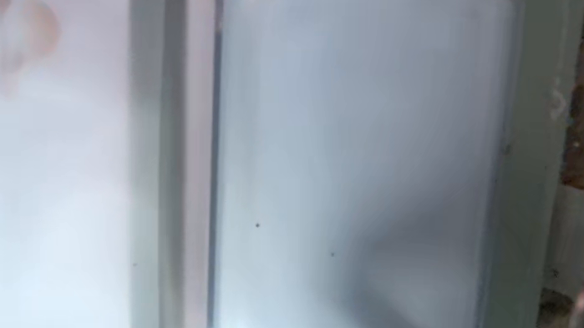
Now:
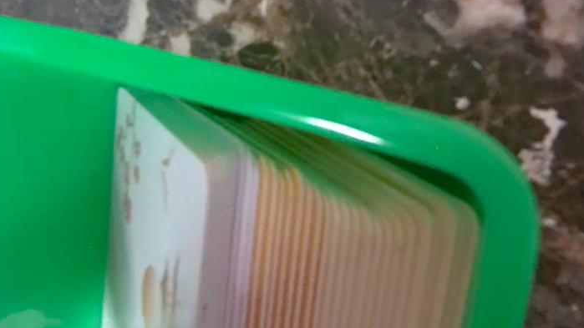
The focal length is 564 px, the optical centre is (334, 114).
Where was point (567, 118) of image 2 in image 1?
out of view
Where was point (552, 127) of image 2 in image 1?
out of view
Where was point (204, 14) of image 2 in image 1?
out of view
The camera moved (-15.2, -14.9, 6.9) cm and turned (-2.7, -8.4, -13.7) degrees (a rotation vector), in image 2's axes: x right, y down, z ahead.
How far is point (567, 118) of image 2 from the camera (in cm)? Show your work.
Match in image 1: out of view, so can't triangulate
Depth by eye ≈ 9.5 cm
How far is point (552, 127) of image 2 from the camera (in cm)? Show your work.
Match in image 1: out of view, so can't triangulate
Depth by eye ≈ 9.6 cm
